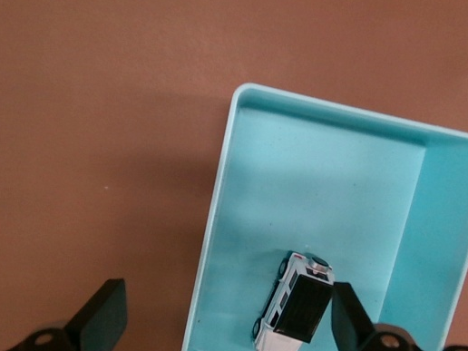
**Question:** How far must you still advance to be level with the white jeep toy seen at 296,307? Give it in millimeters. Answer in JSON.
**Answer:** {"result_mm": 181}

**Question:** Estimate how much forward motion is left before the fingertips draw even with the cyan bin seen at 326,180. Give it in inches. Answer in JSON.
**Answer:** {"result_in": 9.2}

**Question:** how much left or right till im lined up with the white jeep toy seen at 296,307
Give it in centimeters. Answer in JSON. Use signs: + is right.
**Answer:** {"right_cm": 5.4}

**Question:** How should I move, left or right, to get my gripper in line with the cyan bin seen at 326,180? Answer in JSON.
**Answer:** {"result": "right"}

